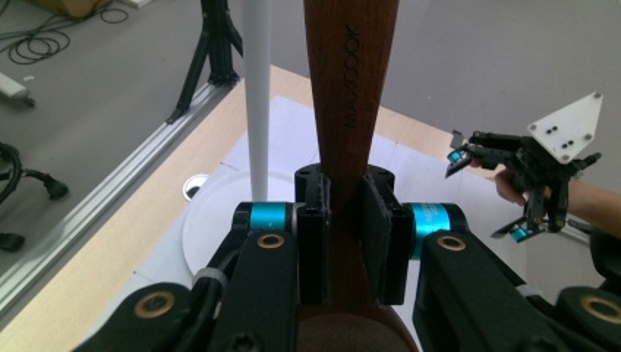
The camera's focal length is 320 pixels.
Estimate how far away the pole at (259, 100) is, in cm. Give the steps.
Actual span ≈ 1.7 cm
Opposite edges: (246, 100), (270, 100)
Span in the image = 270 − 246 = 24 px
Depth = focal length × actual span / span in the image = 320 × 1.7 / 24 = 22.7 cm
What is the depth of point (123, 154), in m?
1.236
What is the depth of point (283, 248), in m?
0.064
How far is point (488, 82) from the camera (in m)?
1.862
